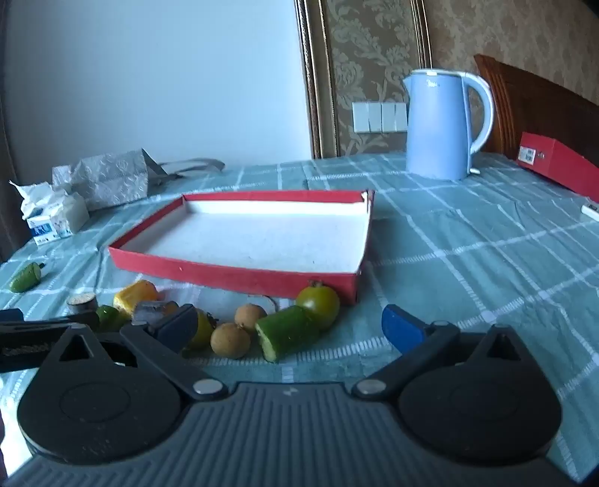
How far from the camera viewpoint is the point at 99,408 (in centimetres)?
4.0

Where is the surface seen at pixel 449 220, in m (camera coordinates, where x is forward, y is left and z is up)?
(0.351, -0.228, 0.025)

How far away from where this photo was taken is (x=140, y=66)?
2.206ft

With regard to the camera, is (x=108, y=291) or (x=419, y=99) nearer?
(x=108, y=291)

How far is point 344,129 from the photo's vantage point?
75.9 centimetres

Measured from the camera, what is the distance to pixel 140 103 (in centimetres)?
72.9

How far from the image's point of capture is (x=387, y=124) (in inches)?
29.65

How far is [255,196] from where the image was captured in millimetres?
432

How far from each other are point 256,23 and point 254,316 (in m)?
0.817

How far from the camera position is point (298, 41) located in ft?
2.204

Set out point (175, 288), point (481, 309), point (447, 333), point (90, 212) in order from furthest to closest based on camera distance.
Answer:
point (90, 212) > point (175, 288) > point (481, 309) > point (447, 333)

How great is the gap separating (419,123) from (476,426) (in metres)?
0.598

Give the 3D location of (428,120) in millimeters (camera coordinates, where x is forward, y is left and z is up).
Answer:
(486, -286, 242)

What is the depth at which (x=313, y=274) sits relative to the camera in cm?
23.4

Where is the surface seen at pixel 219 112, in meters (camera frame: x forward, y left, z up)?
(0.765, 0.211, 0.380)

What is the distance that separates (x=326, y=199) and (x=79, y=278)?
383 mm

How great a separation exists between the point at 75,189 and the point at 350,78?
2.595 ft

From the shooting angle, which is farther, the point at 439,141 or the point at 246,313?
the point at 439,141

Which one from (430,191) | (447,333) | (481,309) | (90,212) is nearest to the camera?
(447,333)

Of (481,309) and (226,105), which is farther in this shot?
(226,105)

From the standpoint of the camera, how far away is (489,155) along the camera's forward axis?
0.676m

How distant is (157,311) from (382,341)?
0.598ft

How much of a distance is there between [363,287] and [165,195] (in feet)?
1.626
